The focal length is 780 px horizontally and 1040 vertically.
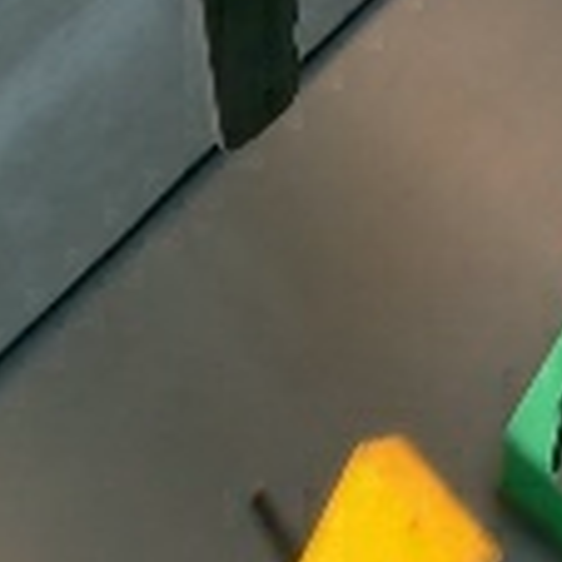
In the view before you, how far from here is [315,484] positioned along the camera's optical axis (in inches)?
14.63

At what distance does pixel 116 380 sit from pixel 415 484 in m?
0.208

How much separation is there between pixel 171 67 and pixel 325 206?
10.1cm

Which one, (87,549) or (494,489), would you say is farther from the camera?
(87,549)

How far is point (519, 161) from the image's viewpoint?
16.53 inches

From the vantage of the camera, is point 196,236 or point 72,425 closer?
point 72,425

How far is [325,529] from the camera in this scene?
0.831 feet

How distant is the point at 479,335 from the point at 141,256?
18.7 centimetres

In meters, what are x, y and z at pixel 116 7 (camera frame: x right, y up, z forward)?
(-0.084, 0.106, 0.435)

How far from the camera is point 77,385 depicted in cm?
41.8

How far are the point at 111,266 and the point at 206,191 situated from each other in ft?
0.198

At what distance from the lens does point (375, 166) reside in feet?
1.429

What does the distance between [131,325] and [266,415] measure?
86mm

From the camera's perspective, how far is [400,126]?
1.453 feet

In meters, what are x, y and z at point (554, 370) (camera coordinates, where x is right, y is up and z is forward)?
(0.116, -0.028, 0.318)

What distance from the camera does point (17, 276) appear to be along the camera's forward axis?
1.397 ft

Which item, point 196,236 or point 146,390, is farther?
point 196,236

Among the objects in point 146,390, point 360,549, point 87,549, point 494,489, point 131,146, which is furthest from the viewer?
point 131,146

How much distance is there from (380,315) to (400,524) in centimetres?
17.0

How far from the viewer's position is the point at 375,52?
0.466 meters

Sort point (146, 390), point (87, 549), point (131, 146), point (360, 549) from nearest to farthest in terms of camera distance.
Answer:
1. point (360, 549)
2. point (87, 549)
3. point (146, 390)
4. point (131, 146)

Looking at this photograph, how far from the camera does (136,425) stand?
0.402 meters

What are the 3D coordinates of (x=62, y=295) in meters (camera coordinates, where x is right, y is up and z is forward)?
(-0.118, -0.007, 0.440)
